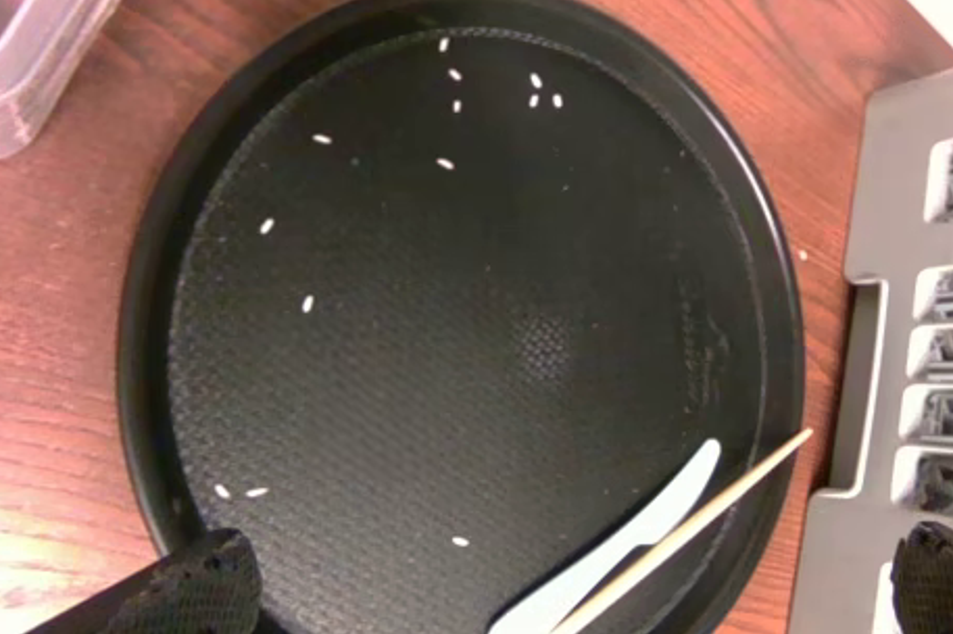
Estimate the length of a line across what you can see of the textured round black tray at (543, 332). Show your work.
Real size: about 34.0 cm
Opposite edges: (160, 545), (704, 97)
Size in pixels = sqrt((704 - 160)^2 + (545 - 97)^2) = 705 px
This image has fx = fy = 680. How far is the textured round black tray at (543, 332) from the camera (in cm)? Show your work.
Distance = focal length * real size / size in pixels = 680 * 34.0 / 705 = 32.8 cm
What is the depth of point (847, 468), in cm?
44.5
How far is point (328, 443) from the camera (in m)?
0.282
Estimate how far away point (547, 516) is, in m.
0.338
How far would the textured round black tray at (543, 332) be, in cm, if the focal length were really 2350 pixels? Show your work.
Distance = focal length * real size / size in pixels = 2350 * 34.0 / 705 = 113.3 cm
